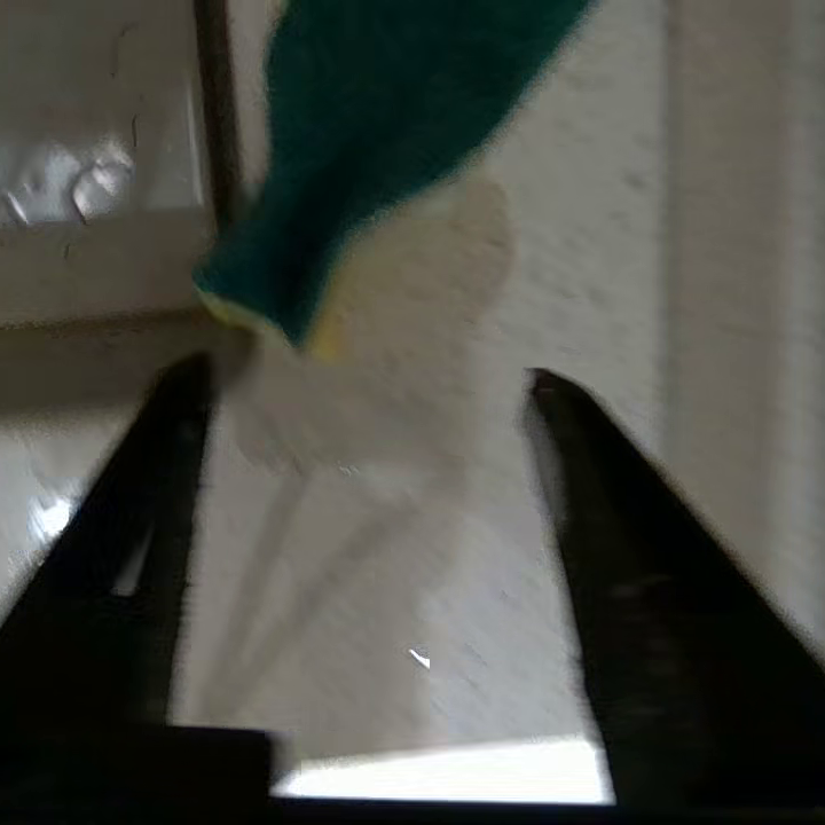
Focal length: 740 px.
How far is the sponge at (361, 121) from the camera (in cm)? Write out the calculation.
True size ≈ 4.7 cm
Endpoints: (271, 43), (433, 183)
Size in the image = √((433 - 271)² + (183 - 43)²) = 214 px
Distance from the camera = focal length · true size / size in the image = 740 · 4.7 / 214 = 16.3 cm
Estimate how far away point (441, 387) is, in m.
0.187
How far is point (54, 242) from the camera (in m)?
0.179
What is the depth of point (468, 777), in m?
0.207
